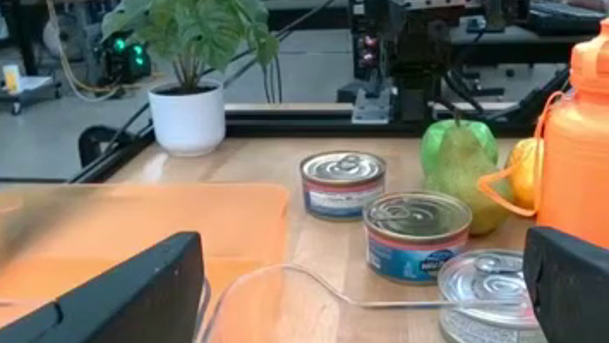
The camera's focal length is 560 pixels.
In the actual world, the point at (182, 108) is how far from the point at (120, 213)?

9.4 inches

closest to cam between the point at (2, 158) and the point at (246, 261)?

the point at (246, 261)

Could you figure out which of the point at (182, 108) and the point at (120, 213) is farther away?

the point at (182, 108)

